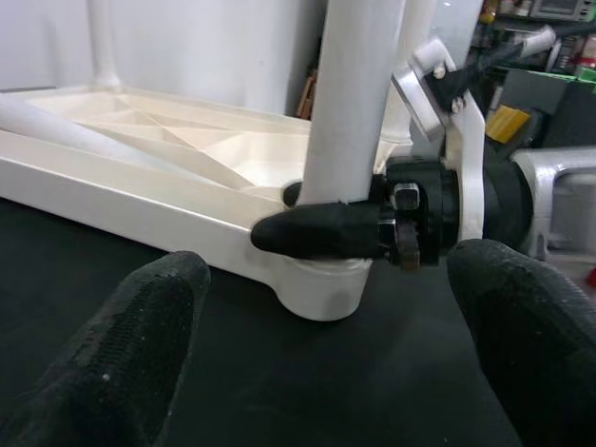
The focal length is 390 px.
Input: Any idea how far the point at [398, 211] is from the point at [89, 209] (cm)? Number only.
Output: 21.8
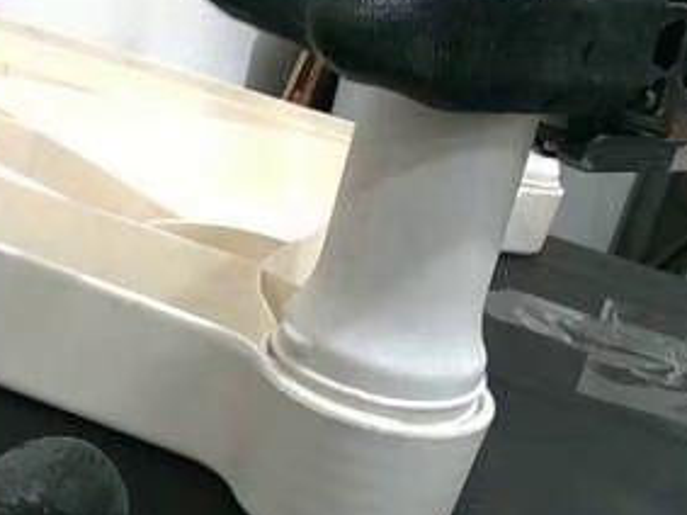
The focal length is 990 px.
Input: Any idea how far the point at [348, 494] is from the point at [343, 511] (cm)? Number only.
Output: 0.5
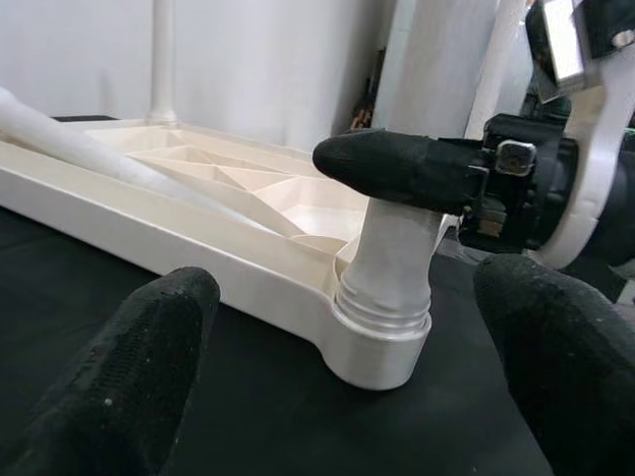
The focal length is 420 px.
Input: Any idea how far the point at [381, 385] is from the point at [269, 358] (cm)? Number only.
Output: 6.4
